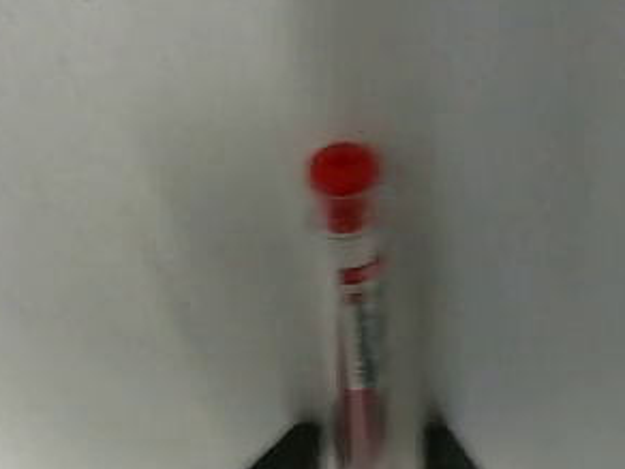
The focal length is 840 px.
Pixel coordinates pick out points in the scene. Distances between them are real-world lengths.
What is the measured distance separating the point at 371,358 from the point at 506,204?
34mm

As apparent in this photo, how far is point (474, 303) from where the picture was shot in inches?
4.64

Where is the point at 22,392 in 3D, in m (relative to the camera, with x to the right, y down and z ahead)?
(-0.048, 0.027, 0.142)

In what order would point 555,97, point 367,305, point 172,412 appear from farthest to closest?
point 172,412, point 367,305, point 555,97

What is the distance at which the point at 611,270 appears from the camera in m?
0.112

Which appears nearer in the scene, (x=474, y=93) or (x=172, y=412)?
(x=474, y=93)

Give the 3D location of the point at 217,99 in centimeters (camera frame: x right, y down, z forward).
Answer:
(-1.1, -1.5, 9.9)

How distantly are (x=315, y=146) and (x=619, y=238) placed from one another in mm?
42

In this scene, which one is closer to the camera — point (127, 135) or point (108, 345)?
point (127, 135)

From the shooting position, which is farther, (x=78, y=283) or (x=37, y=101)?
(x=78, y=283)

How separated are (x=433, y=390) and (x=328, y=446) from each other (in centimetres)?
2.4

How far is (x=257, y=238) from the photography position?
4.43 inches

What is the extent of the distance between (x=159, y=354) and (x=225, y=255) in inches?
1.01

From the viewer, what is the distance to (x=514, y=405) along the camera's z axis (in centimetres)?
13.5

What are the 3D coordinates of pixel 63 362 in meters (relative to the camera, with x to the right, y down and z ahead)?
(-0.039, 0.021, 0.135)

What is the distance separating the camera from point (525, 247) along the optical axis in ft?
0.360

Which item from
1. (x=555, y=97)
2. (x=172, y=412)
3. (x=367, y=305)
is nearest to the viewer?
(x=555, y=97)

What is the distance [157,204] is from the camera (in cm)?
11.0

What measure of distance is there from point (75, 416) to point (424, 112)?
85 millimetres

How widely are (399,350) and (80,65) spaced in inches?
2.34

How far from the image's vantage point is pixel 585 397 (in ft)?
0.432

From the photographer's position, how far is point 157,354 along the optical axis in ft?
0.432

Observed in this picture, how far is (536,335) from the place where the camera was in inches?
4.80
